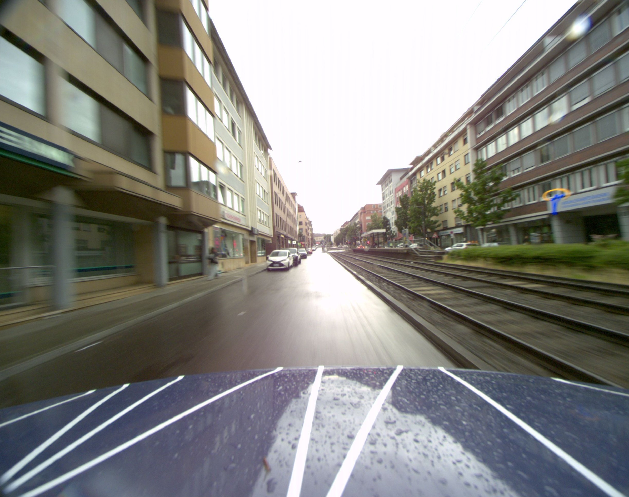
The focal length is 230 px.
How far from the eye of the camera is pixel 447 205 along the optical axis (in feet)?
120

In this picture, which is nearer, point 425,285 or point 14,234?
point 14,234

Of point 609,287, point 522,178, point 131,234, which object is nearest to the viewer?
point 609,287

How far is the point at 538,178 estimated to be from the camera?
20.2m

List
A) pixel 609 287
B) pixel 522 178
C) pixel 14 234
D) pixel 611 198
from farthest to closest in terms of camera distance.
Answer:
pixel 522 178 > pixel 611 198 > pixel 609 287 > pixel 14 234

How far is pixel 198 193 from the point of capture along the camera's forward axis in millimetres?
10669

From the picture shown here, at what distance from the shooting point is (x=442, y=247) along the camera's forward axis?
3872 cm

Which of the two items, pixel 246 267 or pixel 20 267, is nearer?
pixel 20 267

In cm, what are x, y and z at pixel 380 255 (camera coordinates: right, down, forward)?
(951, 103, 3341)

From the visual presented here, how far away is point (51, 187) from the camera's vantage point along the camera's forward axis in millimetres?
5132

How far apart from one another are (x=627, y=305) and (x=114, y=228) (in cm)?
1506

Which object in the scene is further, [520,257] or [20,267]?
[520,257]

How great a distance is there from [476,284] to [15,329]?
1254 centimetres

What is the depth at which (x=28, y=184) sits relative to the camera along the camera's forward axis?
478 centimetres

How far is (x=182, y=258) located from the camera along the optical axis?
11270 millimetres

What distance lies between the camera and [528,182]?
21267 millimetres

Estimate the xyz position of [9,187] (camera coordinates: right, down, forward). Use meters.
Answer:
(-5.82, -1.17, 4.66)

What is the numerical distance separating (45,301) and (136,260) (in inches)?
152

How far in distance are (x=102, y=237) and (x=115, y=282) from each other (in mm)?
1695

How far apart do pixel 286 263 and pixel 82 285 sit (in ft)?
34.8

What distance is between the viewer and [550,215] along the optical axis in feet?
63.5

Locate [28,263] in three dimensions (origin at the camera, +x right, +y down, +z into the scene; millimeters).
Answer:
(-7224, 382, 6132)

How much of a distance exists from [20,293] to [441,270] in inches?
653
